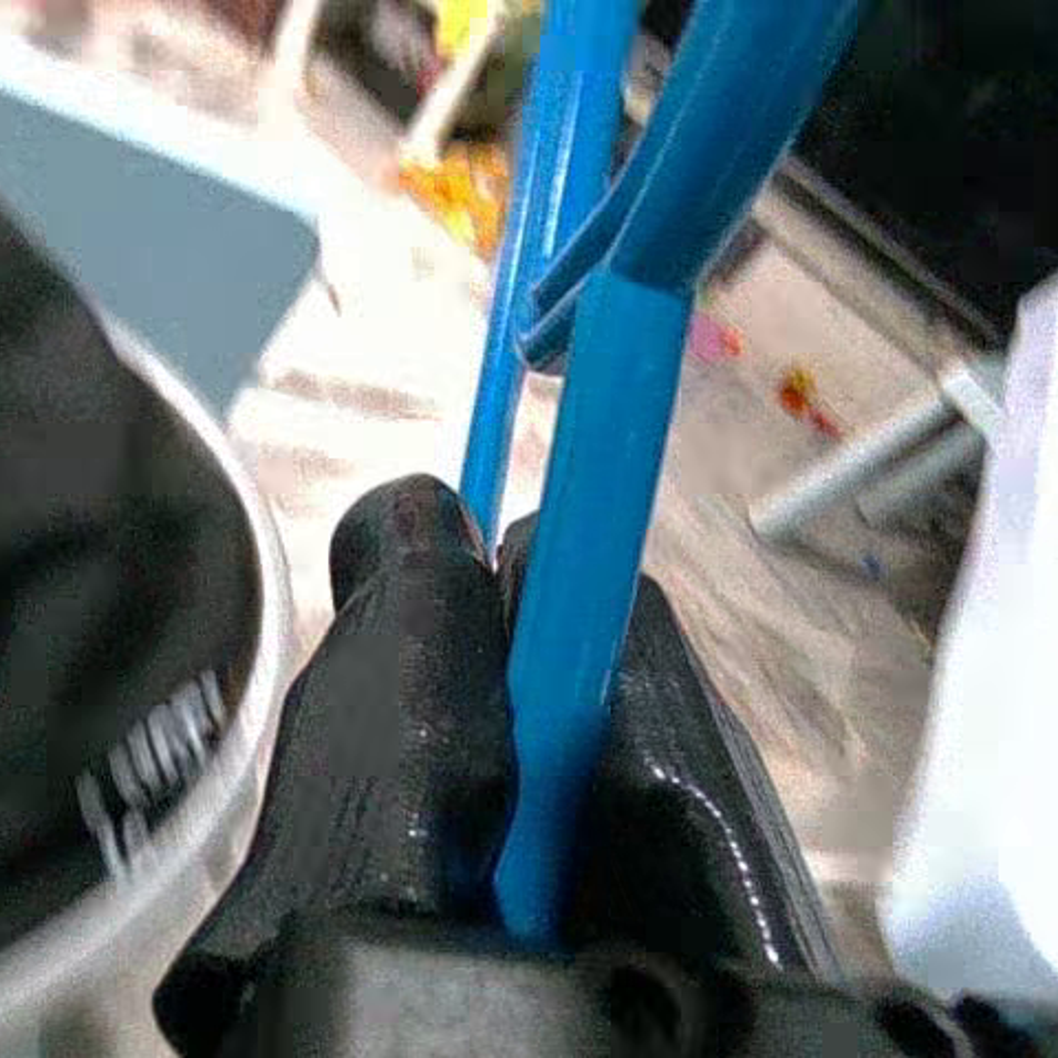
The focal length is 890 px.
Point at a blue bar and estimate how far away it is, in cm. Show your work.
Location: (622, 375)
Edge pixels: (514, 933), (638, 285)
Size in pixels = √((638 - 514)² + (933 - 285)²) = 660 px
Real size ≈ 4.6 cm
Depth = focal length × real size / size in pixels = 890 × 4.6 / 660 = 6.2 cm
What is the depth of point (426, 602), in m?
0.07
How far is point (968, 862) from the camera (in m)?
0.27
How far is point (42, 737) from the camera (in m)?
0.23
